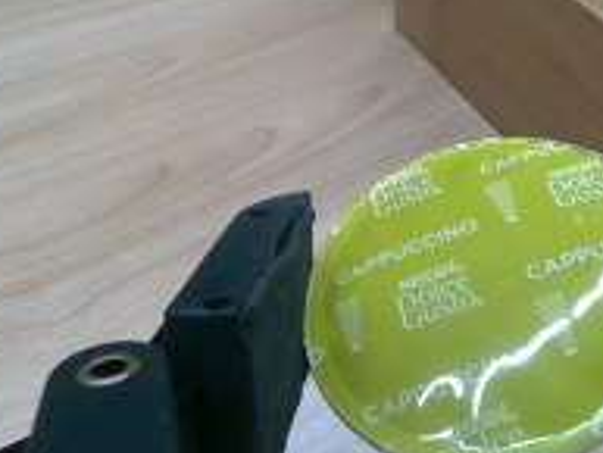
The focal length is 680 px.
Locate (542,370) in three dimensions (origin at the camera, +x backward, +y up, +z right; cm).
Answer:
(-6.9, -1.5, 2.5)

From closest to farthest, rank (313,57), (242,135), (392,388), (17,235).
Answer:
(392,388), (17,235), (242,135), (313,57)

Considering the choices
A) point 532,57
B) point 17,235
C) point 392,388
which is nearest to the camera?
point 392,388

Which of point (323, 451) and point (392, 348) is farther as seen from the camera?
point (323, 451)

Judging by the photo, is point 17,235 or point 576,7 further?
point 17,235

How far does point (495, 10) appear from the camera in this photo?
0.754 feet

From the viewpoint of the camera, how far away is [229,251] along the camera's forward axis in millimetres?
84

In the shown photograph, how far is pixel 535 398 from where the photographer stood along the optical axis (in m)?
0.068

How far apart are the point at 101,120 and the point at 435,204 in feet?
0.721

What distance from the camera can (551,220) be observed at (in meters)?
0.079

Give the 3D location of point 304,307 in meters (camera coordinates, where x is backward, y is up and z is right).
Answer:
(-0.087, -0.010, 0.001)

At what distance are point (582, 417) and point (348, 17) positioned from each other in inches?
10.88

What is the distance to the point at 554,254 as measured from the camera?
2.99 inches

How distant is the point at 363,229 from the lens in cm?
8.9

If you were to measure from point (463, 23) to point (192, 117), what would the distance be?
0.371 feet

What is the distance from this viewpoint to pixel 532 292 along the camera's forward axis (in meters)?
0.074

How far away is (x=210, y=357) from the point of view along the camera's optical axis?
0.238 ft

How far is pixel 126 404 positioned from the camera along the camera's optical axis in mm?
64

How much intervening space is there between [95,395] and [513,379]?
0.041 metres

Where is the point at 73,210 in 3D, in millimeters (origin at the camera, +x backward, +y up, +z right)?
(-253, 6, -78)

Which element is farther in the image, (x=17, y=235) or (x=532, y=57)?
(x=17, y=235)

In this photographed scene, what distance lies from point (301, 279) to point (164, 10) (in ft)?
0.882

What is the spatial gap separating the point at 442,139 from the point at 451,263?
0.621ft
